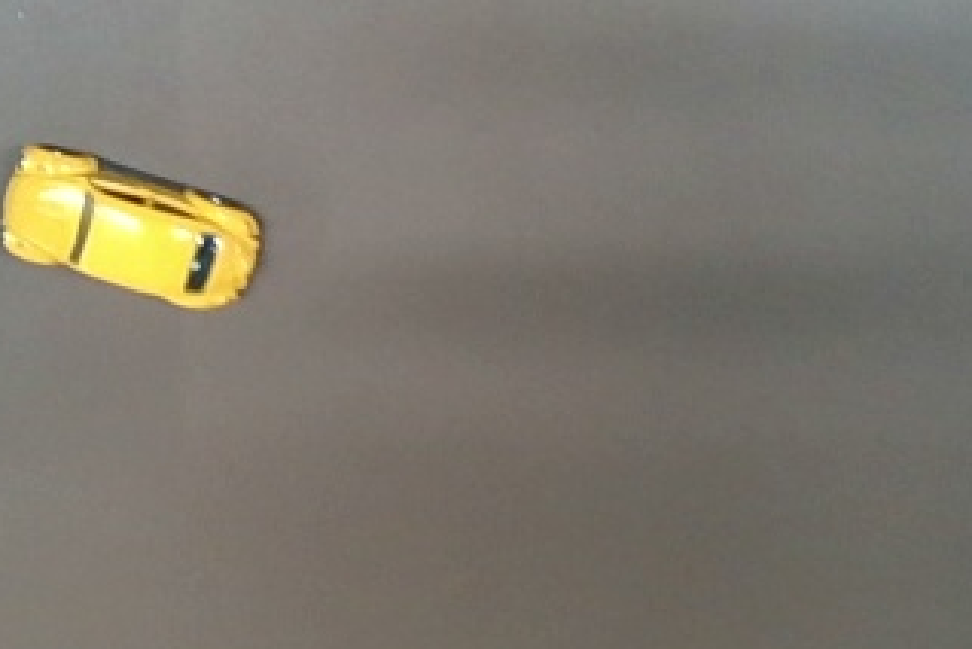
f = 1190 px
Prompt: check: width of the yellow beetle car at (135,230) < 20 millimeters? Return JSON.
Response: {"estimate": false}

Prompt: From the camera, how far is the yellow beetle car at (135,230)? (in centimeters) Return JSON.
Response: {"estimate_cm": 47.1}

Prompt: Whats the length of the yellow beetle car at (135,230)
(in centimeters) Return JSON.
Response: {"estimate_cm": 10.4}

